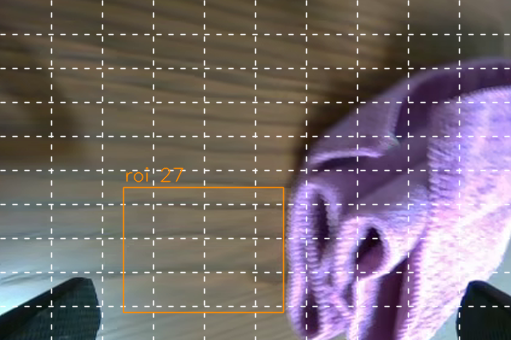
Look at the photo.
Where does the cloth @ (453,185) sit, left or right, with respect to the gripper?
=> Right
